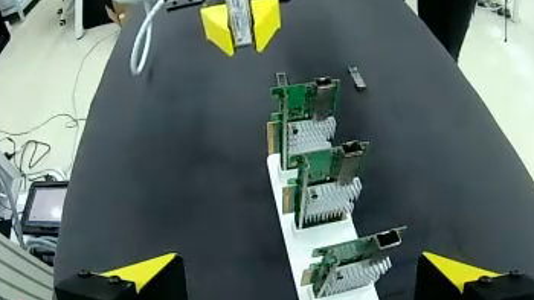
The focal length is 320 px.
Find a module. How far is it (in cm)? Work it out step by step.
Location: (301, 127)
Edges: (269, 120), (334, 126)
Apparent size = sqrt((334 - 269)**2 + (126 - 120)**2) = 65 px
Physical size ~ 6.6 cm
Depth = focal length * physical size / apparent size = 320 * 6.6 / 65 = 32.5 cm
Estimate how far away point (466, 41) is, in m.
2.123
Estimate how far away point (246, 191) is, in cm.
38.4
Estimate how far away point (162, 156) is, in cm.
40.7
